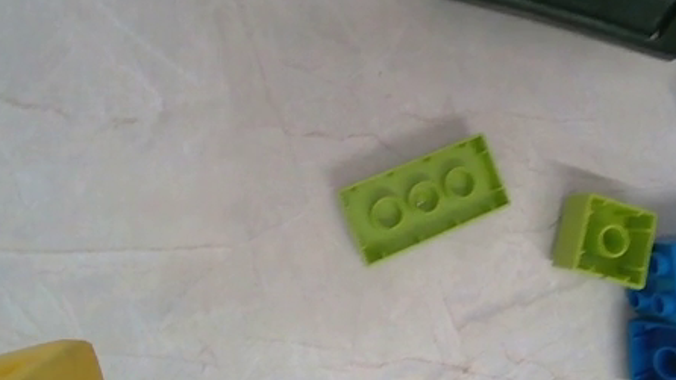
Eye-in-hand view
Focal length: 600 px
Q: With columns numbered from the right edge, is the column shift that would bring the small lime brick at pixel (605, 238) to the centre negative or positive?
A: positive
Q: Which of the small lime brick at pixel (605, 238) or the long lime brick at pixel (422, 199) would come nearer the other if slid leftward in the camera's view?
A: the small lime brick
